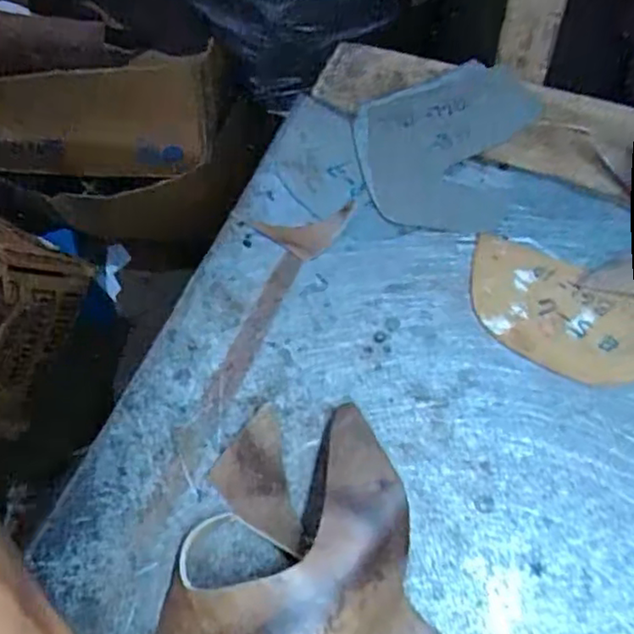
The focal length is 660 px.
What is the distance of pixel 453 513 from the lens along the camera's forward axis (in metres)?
0.351

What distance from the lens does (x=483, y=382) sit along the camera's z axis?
1.258 feet

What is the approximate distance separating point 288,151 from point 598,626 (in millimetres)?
345

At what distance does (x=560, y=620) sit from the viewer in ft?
1.067

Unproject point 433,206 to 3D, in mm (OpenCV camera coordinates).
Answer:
(77, -73, 436)

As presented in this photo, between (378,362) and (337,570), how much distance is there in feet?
0.431

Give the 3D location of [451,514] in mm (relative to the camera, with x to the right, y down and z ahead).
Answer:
(72, 106, 351)

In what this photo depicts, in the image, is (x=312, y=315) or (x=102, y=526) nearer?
(x=102, y=526)

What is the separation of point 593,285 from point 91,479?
317 mm

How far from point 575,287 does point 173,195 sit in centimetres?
35.0

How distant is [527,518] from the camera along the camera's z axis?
0.348m

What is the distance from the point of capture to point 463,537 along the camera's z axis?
345mm

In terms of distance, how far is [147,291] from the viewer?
0.633 metres

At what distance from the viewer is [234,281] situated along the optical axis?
419 millimetres

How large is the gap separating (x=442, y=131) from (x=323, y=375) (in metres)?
0.194

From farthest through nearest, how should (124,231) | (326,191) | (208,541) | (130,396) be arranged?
1. (124,231)
2. (326,191)
3. (130,396)
4. (208,541)

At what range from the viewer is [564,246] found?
1.369 feet

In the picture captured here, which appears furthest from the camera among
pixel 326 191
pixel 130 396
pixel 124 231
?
pixel 124 231

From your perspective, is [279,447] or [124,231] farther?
[124,231]

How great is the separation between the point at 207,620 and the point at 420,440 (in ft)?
0.482

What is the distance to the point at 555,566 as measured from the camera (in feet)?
1.103

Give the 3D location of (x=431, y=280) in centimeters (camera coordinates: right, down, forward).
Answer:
(7.2, -2.3, 41.5)
